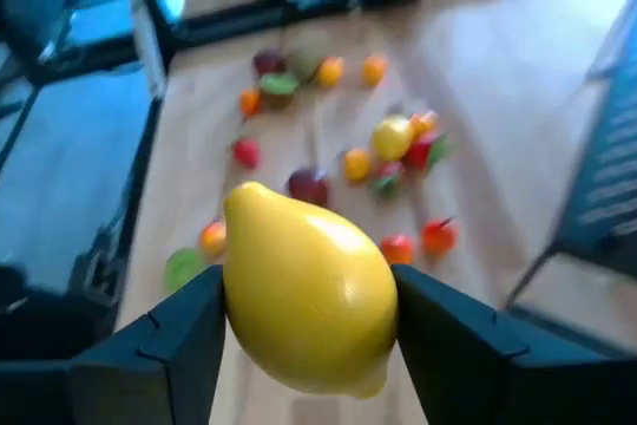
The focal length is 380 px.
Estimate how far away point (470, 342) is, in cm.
6.8
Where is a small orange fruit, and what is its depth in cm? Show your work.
Location: (376, 63)
Edge pixels: (375, 56), (375, 85)
Size in the image = 85 - 56 = 29 px
Real size ≈ 3.6 cm
Distance from the camera = focal length · real size / size in the image = 380 · 3.6 / 29 = 47.2 cm
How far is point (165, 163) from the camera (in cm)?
51.3
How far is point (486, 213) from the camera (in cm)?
36.8
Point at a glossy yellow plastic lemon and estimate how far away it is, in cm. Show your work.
Location: (308, 278)
Edge pixels: (310, 204), (310, 391)
Size in the image = 391 - 204 = 187 px
Real size ≈ 4.6 cm
Distance from the camera = focal length · real size / size in the image = 380 · 4.6 / 187 = 9.3 cm
